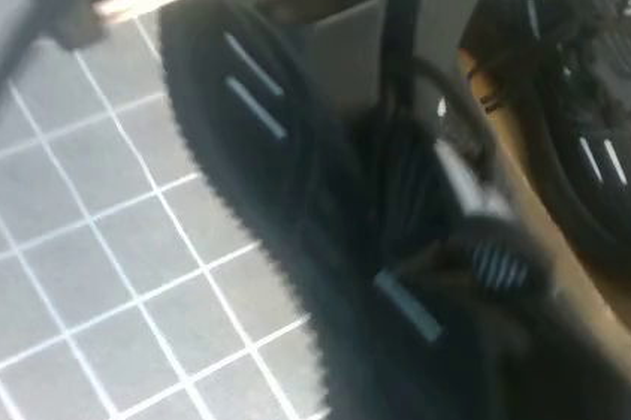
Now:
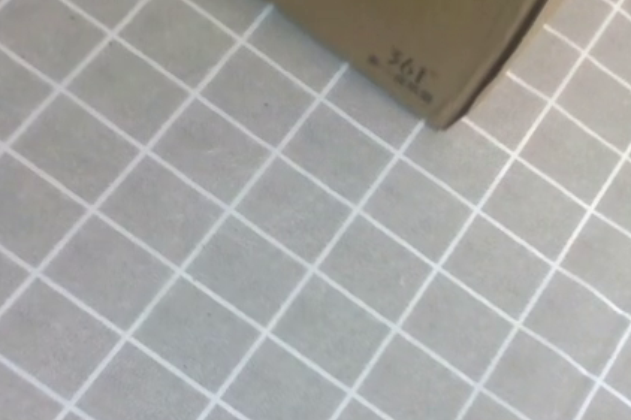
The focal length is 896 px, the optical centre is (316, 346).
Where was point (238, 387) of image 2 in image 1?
out of view
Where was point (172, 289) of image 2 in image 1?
out of view
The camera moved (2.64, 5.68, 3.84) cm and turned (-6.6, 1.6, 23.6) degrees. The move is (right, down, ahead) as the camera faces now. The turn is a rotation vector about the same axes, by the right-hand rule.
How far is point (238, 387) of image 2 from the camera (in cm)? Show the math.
Same point in image 1: out of view, so can't triangulate
Depth ≈ 39.8 cm
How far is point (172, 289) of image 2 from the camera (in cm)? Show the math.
Same point in image 1: out of view, so can't triangulate
Depth ≈ 40.4 cm
